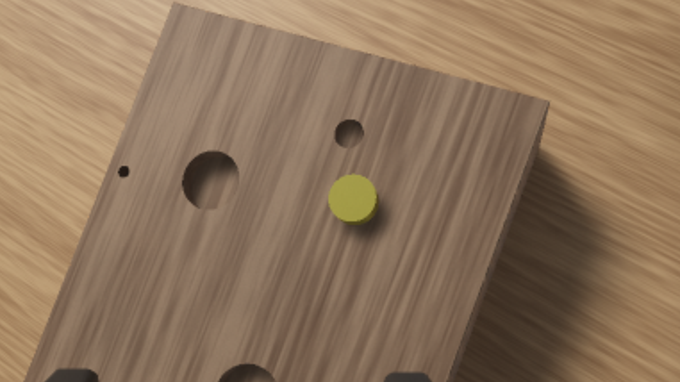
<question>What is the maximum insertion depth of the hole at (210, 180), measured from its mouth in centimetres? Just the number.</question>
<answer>0.9</answer>
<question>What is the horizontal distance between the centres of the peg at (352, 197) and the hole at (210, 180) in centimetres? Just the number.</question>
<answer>5.8</answer>
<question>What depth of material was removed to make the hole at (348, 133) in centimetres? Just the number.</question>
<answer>0.6</answer>
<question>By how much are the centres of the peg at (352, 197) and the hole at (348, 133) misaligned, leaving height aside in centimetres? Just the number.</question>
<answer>2.6</answer>
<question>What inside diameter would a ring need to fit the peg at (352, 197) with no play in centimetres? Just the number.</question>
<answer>1.7</answer>
